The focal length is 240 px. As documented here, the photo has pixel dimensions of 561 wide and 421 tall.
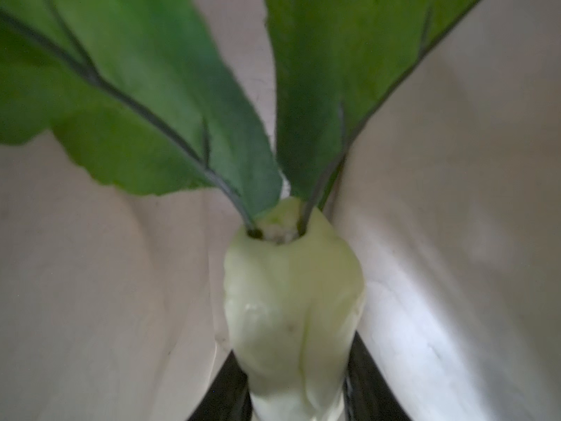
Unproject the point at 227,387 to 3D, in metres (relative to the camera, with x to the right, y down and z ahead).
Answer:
(-0.014, 0.046, 0.067)

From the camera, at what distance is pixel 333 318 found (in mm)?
62

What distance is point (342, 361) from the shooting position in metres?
0.066

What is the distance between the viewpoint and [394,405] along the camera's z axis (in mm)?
57

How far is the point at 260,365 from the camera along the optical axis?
0.063 m

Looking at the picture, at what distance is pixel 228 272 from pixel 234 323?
12 millimetres

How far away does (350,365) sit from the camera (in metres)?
0.073

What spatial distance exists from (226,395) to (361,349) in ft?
0.142

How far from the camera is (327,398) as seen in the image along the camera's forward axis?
2.65 inches

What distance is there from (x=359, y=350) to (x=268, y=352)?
0.113 feet

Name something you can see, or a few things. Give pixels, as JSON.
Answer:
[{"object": "pale toy radish", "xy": [291, 292]}]

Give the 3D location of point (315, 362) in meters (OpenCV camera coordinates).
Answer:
(0.010, 0.038, 0.063)

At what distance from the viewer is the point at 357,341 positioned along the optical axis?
0.269ft

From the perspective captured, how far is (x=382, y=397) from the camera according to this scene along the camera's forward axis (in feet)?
0.194
